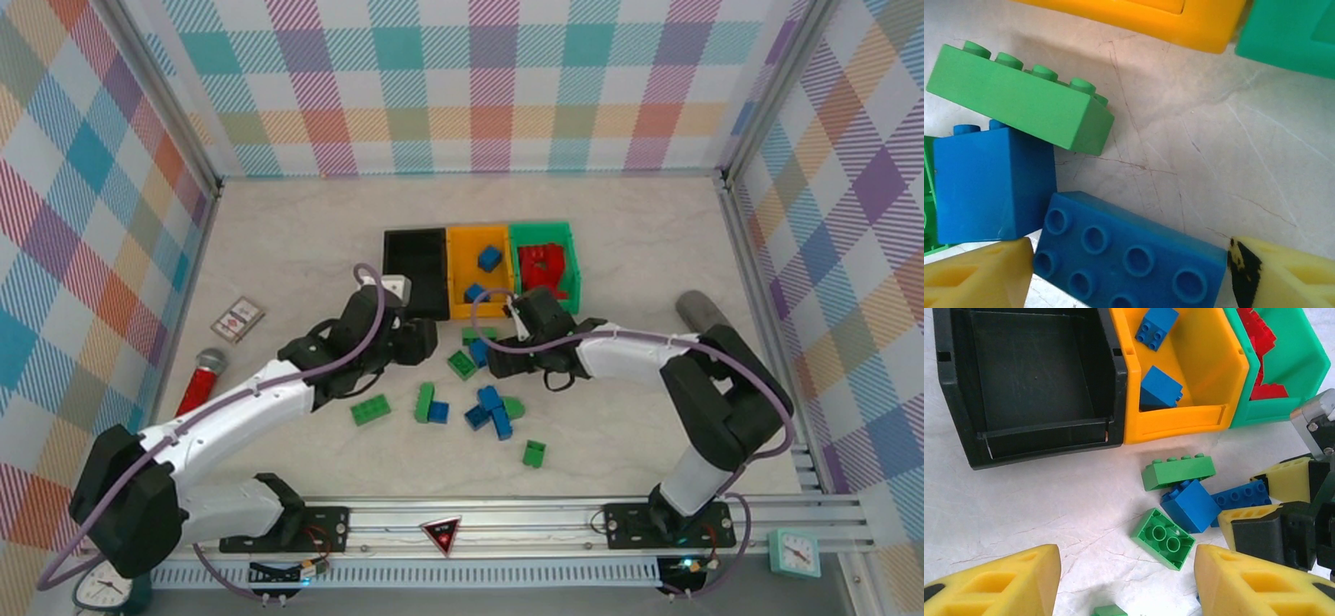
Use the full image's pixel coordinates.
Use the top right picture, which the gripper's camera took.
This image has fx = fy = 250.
The picture puts the long blue lego near <1129, 253> at a depth of 0.081 m.
Physically, the long green lego near <1020, 96> is about 0.070 m in length.
To fit around the long green lego near <1020, 96>, the fingers should spread 0.023 m.
Measured from the camera, the long green lego near <1020, 96> is 0.085 m away.
Seen from the camera, the blue cube near <988, 186> lies at a depth of 0.086 m.
